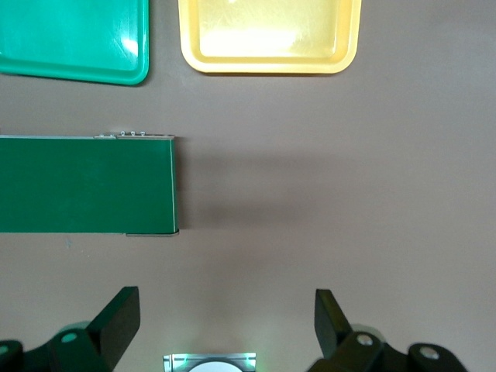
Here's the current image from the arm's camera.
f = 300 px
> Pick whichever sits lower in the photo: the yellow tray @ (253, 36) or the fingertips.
The fingertips
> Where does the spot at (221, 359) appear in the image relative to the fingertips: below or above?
Below
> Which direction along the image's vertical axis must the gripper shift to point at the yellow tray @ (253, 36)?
Up
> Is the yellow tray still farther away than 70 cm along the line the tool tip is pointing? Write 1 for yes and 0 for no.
0
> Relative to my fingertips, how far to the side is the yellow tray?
Right 2.0 cm
